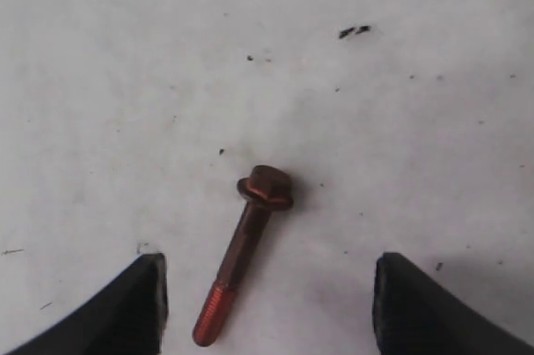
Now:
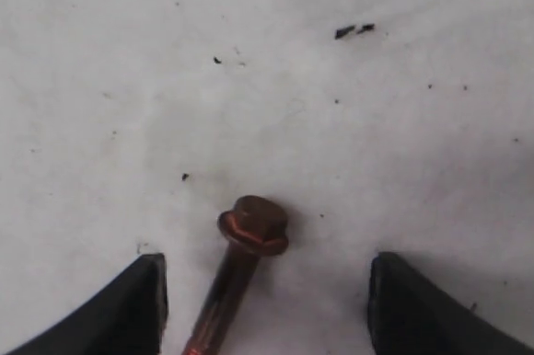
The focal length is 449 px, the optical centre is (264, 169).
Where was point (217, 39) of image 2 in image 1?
[251, 41]
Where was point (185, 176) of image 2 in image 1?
[221, 151]
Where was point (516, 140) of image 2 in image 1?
[486, 123]
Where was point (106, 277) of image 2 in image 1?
[160, 231]
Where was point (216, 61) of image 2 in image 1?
[249, 58]
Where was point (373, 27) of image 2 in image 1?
[369, 28]
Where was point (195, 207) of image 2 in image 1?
[227, 176]
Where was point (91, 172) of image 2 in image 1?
[155, 147]
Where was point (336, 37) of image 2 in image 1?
[340, 37]
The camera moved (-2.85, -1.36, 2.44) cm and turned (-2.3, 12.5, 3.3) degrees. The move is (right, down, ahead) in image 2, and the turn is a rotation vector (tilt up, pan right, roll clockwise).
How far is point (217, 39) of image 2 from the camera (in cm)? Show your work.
In image 1: (251, 41)
Lens distortion: small
With the camera's turn undone = (251, 41) rotated by (2.3, -12.5, -3.3) degrees = (142, 21)
Disparity in x = 142 - 217 = -75 px
Pixels from centre = 142 - 264 = -122 px
Depth = (focal length * move right - pixels from centre * move ahead) / disparity = (449 * (-2.85) - (-122) * 2.44) / (-75) = (-1279.65 - (-297.68)) / (-75) = -981.97 / (-75) = 13.1 cm
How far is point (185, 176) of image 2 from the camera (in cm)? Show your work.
In image 1: (221, 151)
Lens distortion: small
With the camera's turn undone = (221, 151) rotated by (2.3, -12.5, -3.3) degrees = (117, 137)
Disparity in x = 117 - 185 = -68 px
Pixels from centre = 117 - 264 = -147 px
Depth = (focal length * move right - pixels from centre * move ahead) / disparity = (449 * (-2.85) - (-147) * 2.44) / (-68) = (-1279.65 - (-358.68)) / (-68) = -920.97 / (-68) = 13.5 cm
